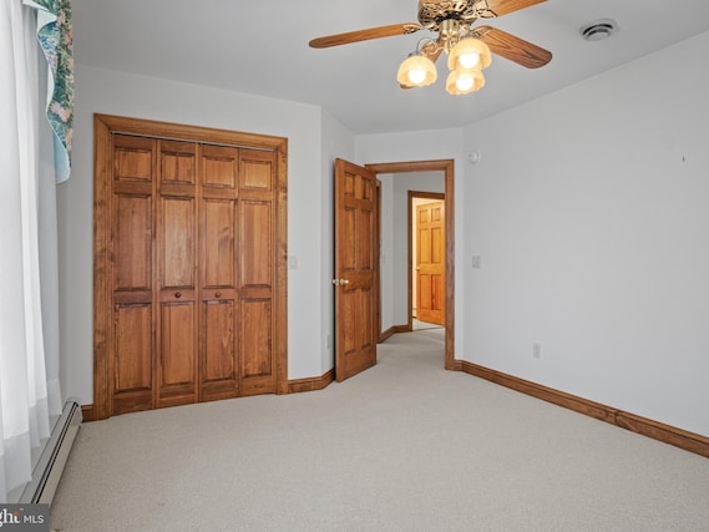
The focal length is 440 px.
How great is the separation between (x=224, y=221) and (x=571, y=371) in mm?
3008

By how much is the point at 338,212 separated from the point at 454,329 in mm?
1736

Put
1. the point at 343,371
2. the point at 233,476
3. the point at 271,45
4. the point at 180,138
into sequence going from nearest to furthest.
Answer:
the point at 233,476 < the point at 271,45 < the point at 180,138 < the point at 343,371

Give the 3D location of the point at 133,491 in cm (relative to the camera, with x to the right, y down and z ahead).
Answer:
(-109, 111, 218)

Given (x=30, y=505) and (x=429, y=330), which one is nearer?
(x=30, y=505)

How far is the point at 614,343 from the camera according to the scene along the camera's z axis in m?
3.09

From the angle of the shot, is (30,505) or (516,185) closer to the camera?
(30,505)

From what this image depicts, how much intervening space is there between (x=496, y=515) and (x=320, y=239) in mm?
2584

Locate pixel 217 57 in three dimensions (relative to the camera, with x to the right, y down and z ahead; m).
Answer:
(-0.92, -1.41, 2.98)

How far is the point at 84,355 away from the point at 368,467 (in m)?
2.18

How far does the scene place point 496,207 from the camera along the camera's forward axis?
4139mm

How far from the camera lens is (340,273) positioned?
13.4 feet

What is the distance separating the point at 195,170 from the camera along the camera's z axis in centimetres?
352

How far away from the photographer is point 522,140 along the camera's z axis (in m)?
3.85

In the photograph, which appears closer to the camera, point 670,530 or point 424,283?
point 670,530

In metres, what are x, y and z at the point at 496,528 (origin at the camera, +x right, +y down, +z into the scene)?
(0.60, 1.11, 1.85)

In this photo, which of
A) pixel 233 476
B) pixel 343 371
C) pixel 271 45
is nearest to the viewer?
pixel 233 476

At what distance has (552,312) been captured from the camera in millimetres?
3578

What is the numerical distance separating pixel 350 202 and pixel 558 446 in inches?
105

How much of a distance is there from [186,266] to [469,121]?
296 centimetres

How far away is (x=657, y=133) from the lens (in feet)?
9.35

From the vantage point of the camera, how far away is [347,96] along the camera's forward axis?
366 centimetres

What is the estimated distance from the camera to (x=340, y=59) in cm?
296
